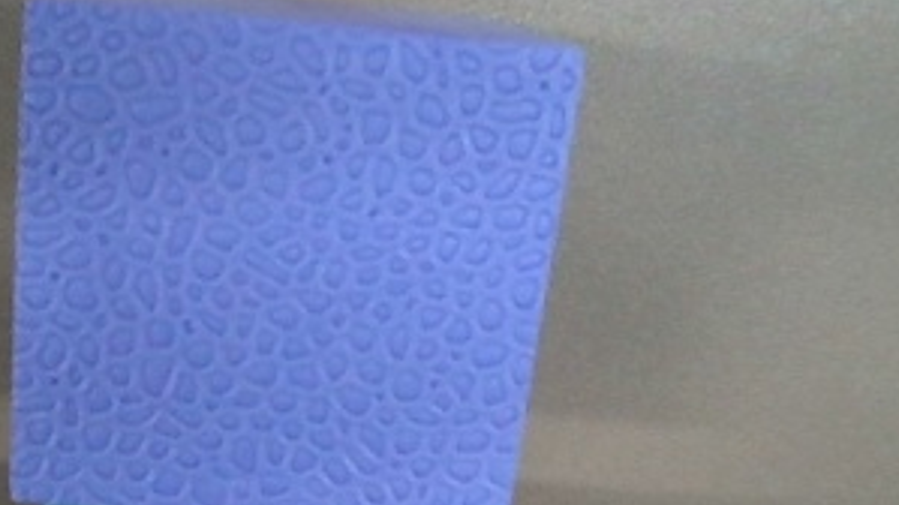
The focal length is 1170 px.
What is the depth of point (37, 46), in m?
0.12
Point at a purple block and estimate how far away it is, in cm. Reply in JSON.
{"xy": [287, 205], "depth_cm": 12.5}
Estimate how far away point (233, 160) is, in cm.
12.4
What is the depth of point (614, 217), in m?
0.19
